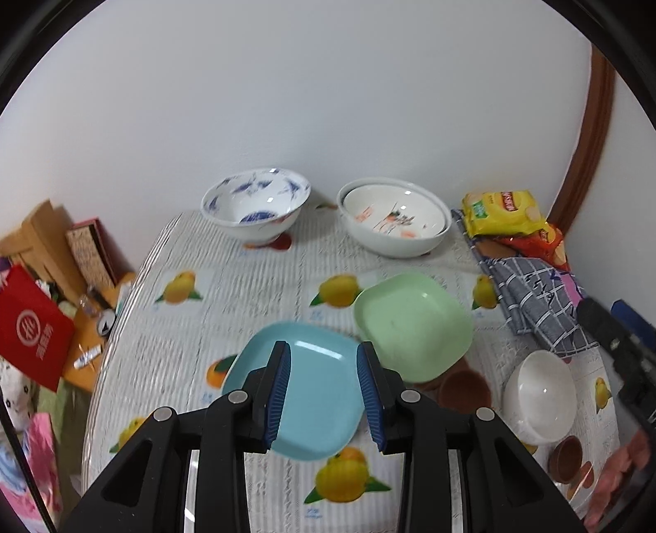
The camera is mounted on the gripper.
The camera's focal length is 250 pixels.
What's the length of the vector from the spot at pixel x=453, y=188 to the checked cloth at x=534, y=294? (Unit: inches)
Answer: 11.6 in
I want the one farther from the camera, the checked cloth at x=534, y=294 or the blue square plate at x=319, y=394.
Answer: The checked cloth
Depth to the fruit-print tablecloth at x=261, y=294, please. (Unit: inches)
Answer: 13.6 in
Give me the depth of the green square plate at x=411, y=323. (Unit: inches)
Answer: 12.7 in
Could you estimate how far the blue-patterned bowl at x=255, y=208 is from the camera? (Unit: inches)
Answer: 18.1 in
